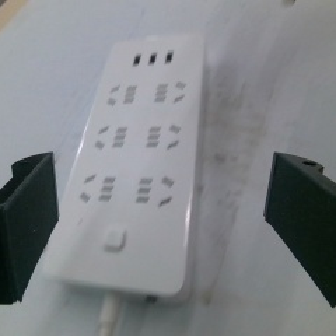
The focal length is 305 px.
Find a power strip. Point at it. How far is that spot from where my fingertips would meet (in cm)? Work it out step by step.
Where the fingertips would meet: pixel (160, 188), depth: about 11.4 cm
Power strip: pixel (139, 160), depth: about 20.7 cm
Forward = object depth - fingertip depth = 20.7 - 11.4 = 9.3 cm
Right of the fingertips: about -0.6 cm
Down from the fingertips: about -1.3 cm
Total distance = sqrt(forward^2 + right^2 + down^2) = sqrt(9.3^2 + (-0.6)^2 + (-1.3)^2) = 9.4 cm
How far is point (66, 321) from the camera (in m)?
0.19
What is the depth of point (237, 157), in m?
0.22
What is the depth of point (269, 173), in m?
0.21
